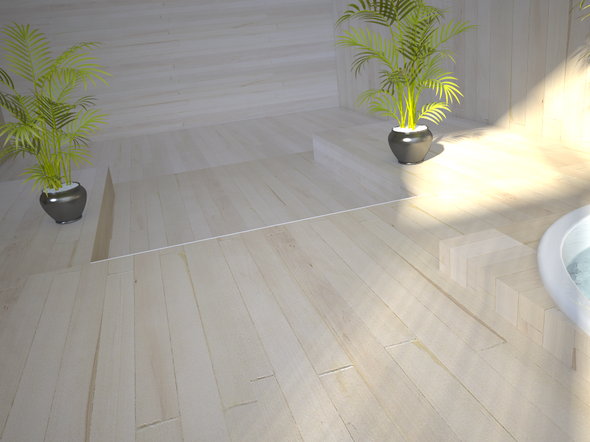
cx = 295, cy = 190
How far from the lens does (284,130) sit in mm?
6392

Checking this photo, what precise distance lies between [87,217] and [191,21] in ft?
14.7

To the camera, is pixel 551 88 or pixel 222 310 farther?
pixel 551 88

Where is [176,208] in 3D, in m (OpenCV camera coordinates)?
(-0.91, 0.14, 3.90)

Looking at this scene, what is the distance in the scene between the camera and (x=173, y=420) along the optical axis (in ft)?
4.54

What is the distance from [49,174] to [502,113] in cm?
344

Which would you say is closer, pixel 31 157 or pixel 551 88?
pixel 551 88

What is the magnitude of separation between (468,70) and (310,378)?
381cm

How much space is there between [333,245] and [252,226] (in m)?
1.14

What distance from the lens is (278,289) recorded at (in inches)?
79.4

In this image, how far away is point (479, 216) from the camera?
2.51 meters

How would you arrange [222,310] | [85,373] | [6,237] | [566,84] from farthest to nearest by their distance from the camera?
[566,84], [6,237], [222,310], [85,373]

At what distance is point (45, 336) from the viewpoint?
1.85 m

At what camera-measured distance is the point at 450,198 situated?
110 inches

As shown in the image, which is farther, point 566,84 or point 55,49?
point 55,49

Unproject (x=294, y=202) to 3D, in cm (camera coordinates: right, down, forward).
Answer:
(-1, 9, 378)

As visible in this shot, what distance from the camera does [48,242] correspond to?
2.75m

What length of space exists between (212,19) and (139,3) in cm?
96

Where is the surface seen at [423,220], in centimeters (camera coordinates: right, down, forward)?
(64, 15, 253)

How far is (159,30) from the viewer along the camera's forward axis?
6.76m

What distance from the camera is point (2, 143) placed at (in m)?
6.25

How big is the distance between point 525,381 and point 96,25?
6581 millimetres

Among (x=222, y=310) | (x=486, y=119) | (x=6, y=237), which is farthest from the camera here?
(x=486, y=119)
